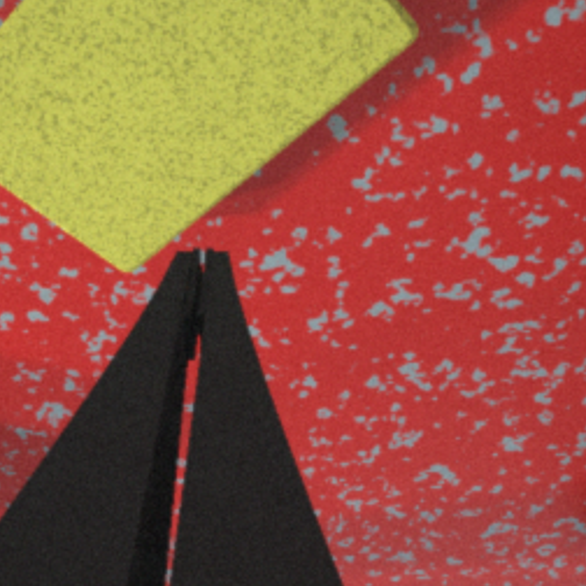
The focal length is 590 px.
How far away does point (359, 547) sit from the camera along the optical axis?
1.154ft

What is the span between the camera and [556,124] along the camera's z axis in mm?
184

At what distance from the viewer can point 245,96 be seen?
0.142 meters

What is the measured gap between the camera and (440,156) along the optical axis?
189 millimetres

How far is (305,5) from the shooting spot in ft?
0.418

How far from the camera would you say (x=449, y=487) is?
0.318 m

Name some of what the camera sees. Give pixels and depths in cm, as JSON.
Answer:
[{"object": "sponge", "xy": [173, 43], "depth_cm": 13.1}]
